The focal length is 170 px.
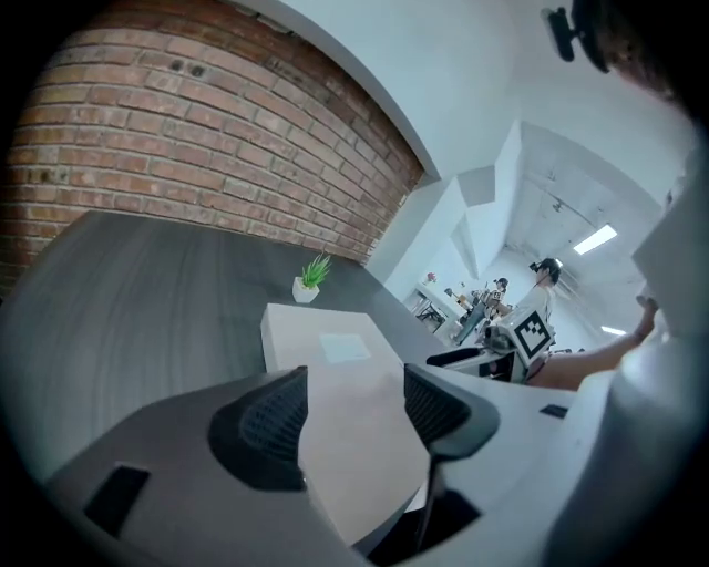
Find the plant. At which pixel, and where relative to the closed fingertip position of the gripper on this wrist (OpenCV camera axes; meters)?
[314,276], offset (-0.105, -0.074, 0.278)

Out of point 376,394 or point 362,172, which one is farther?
point 362,172

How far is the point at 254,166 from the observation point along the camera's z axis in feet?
1.382

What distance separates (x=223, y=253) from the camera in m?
0.384

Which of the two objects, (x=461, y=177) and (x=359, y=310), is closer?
(x=359, y=310)

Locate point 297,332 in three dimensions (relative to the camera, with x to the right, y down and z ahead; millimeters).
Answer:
(-89, 74, 246)

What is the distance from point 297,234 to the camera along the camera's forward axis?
2.216ft

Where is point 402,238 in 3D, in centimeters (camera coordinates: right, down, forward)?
(27.6, -26.9, 92.5)

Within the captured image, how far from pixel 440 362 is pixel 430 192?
908mm

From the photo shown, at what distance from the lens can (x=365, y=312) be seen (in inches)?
21.15

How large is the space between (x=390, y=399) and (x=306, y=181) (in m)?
0.698

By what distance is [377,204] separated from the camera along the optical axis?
2.707 feet

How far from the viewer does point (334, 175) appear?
60.1 cm

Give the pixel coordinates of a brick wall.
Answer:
[166, 145]

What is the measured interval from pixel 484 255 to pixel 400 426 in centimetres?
357.4

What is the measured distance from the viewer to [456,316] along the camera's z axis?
1.418 metres

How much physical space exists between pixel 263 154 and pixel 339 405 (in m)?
0.672

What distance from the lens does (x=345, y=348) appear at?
27.2 cm

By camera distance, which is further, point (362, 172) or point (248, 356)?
point (362, 172)
